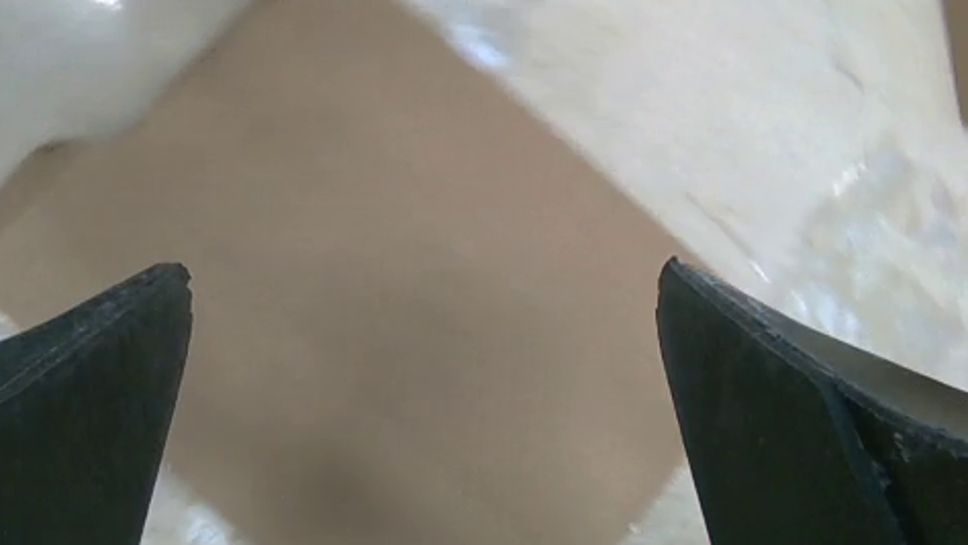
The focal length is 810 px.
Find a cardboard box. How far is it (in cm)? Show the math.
Pixel: (427, 417)
Opposite edges: (158, 107), (619, 538)
Size in pixels = sqrt((619 - 158)**2 + (538 - 107)**2) = 631 px
Real size ~ 17.5 cm
Depth = focal length * real size / size in pixels = 810 * 17.5 / 631 = 22.5 cm
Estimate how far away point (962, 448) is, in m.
0.064
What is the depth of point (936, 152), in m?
0.304
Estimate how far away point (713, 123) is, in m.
0.298
